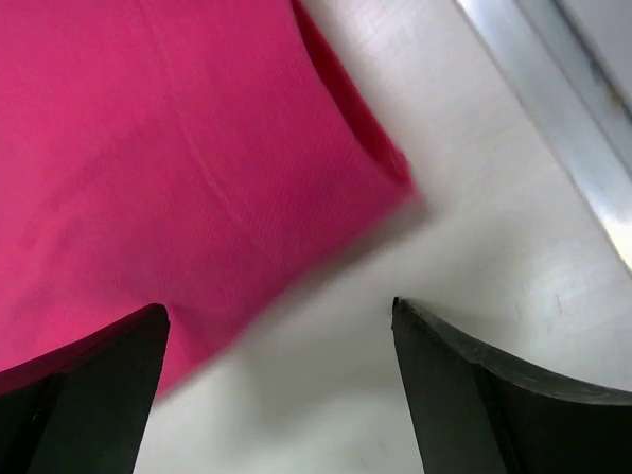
The sideways correction needed to align the end effector with the fabric at (176,154) is 38 mm left.
Only counting the approach direction, the fabric at (176,154) is forward of the fingertip plane by 47 mm.
